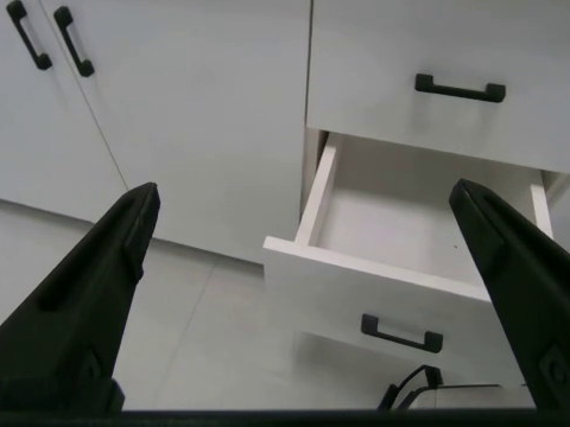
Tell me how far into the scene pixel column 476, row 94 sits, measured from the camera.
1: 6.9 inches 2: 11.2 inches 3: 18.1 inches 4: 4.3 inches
3
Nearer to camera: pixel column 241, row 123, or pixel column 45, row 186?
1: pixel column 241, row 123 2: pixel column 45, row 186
1
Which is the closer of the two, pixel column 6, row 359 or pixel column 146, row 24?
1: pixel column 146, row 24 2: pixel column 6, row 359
2
